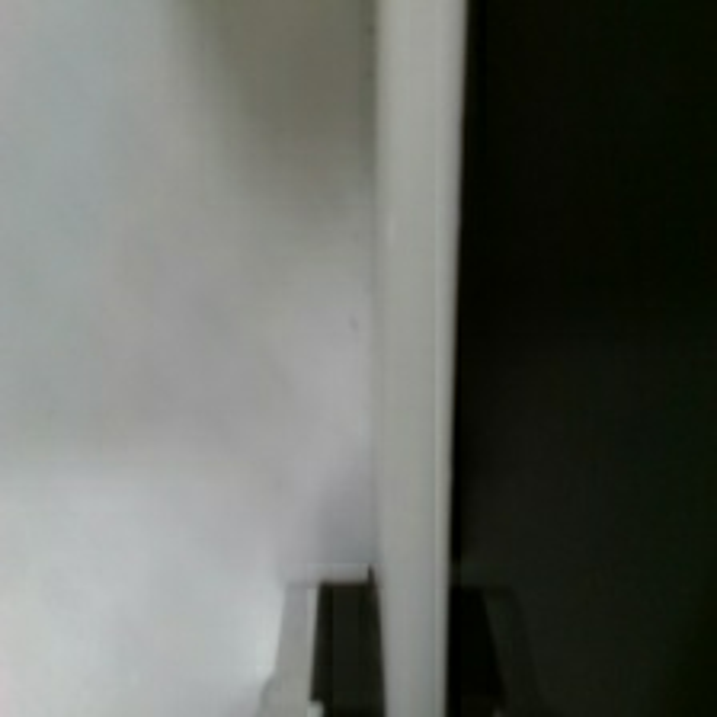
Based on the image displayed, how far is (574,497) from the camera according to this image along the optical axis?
96 mm

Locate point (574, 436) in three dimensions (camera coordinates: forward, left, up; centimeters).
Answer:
(9.4, -3.9, -0.9)

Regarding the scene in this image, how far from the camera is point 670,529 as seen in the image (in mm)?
99

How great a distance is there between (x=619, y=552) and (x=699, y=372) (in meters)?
0.024

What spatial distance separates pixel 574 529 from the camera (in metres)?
0.097

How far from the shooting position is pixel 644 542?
99 mm

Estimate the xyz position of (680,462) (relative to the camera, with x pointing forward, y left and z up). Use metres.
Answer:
(0.096, -0.060, -0.012)

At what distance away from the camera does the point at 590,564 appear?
3.91 inches

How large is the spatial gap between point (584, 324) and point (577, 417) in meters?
0.010

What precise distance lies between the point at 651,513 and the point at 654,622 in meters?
0.015

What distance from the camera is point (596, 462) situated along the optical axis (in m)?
0.095

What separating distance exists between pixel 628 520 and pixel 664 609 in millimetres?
15

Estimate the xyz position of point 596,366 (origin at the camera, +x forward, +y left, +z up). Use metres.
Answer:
(0.091, -0.042, -0.001)

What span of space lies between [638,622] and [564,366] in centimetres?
3.7

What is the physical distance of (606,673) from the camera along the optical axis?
0.105 m

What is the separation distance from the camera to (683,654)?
0.105 metres

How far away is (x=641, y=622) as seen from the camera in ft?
0.337
